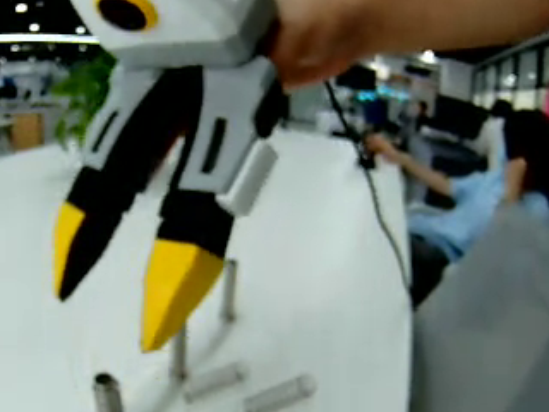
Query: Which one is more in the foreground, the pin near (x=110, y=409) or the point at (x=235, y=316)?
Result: pin near (x=110, y=409)
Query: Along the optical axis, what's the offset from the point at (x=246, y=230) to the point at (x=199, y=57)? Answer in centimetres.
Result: -38.2
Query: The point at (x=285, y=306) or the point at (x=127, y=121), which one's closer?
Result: point at (x=127, y=121)
